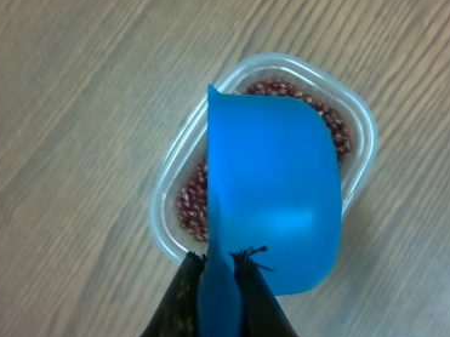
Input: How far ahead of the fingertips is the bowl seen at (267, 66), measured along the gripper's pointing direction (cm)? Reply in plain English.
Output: Ignoring sideways offset, the bowl seen at (267, 66) is ahead of the fingertips along the gripper's pointing direction by 19.2 cm.
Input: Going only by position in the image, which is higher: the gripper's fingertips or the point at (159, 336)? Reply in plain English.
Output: In the image, the gripper's fingertips appear higher than the point at (159, 336).
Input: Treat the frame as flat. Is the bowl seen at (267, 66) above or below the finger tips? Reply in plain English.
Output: In the frame, the bowl seen at (267, 66) is above the finger tips.
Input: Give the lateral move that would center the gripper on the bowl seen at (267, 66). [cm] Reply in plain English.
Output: Measured left/right from the fingertips, the bowl seen at (267, 66) sits 2.4 cm right.
